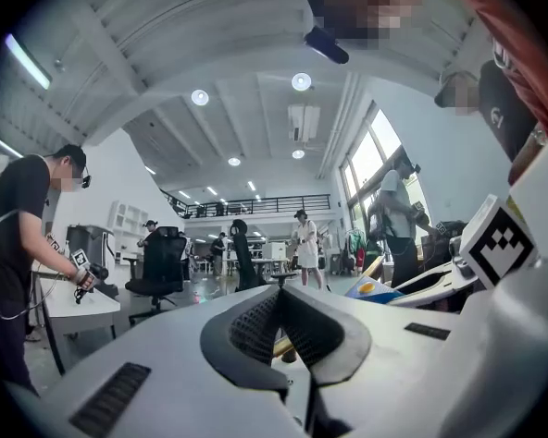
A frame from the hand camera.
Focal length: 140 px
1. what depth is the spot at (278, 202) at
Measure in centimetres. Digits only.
725
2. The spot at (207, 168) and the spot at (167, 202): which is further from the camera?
spot at (207, 168)
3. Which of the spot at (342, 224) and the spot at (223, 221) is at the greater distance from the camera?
spot at (223, 221)
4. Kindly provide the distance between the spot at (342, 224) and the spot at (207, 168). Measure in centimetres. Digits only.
781
